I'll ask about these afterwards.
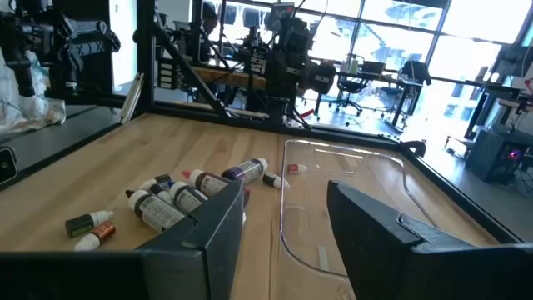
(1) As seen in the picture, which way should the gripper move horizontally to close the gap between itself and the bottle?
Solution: left
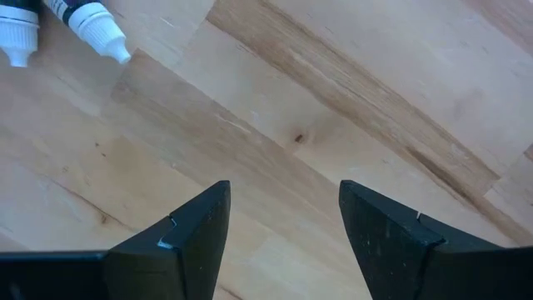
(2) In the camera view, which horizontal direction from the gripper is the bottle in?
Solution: left
